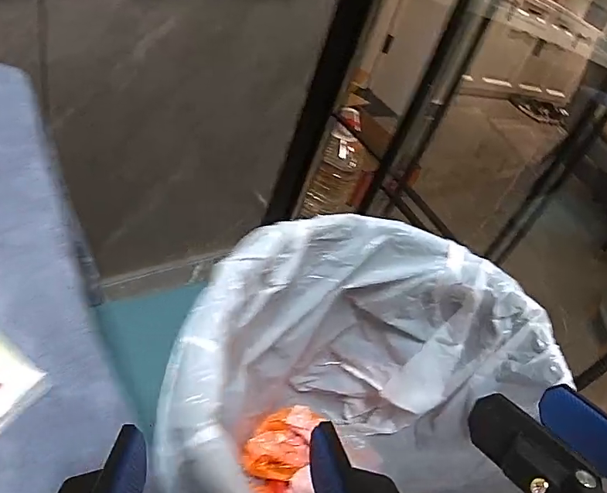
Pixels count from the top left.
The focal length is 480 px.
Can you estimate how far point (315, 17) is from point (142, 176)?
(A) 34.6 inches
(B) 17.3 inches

(B) 17.3 inches

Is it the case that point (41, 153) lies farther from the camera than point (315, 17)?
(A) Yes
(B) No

(B) No

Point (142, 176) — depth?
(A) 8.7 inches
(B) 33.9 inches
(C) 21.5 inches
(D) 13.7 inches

(B) 33.9 inches

